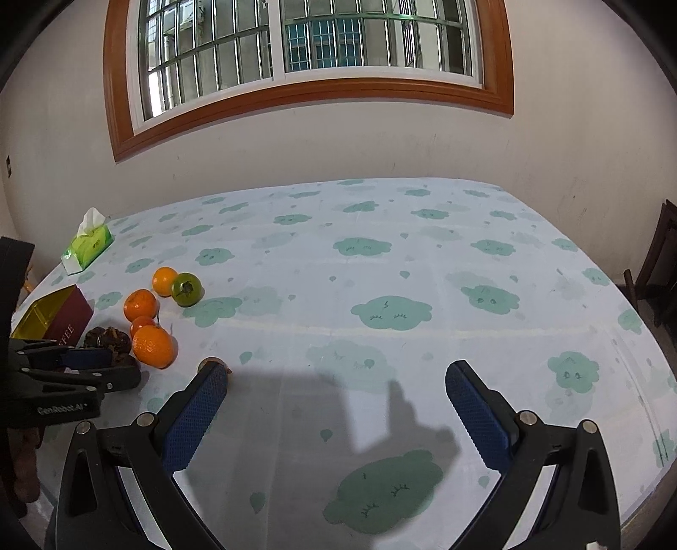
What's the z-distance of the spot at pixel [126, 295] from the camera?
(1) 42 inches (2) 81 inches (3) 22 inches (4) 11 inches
4
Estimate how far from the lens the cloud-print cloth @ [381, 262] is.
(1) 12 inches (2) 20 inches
1
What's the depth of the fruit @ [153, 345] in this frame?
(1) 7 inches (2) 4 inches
1
